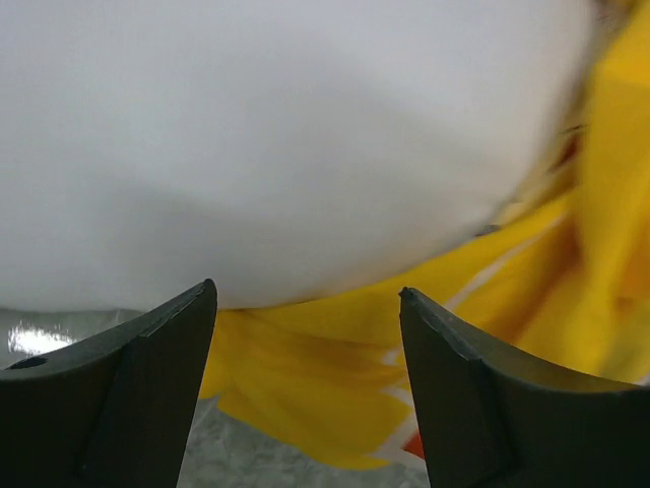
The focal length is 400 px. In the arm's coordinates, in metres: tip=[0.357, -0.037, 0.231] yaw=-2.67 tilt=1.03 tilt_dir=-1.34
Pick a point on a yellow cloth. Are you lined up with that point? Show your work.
Yellow cloth: pixel (305, 305)
Spot straight below the gripper: (273, 292)
Gap right in the picture ≈ 0.013 m
Gap up in the picture ≈ -0.007 m
Picture right, in the arm's axes = (cos(yaw), sin(yaw)) = (cos(-2.67), sin(-2.67)) = (-0.891, -0.454)
Picture up, in the arm's axes = (-sin(yaw), cos(yaw)) = (0.454, -0.891)
Move = gap right × picture right + gap up × picture up = 0.013 × (-0.891, -0.454) + (-0.007) × (0.454, -0.891) = (-0.015, 0.000) m
Target = tip + move = (0.357, -0.037) + (-0.015, 0.000) = (0.342, -0.037) m
Length of the move = √((-0.015)² + 0.000²) = 0.015 m
Lined up (within 0.02 m)? 0.015 < 0.02, so yes
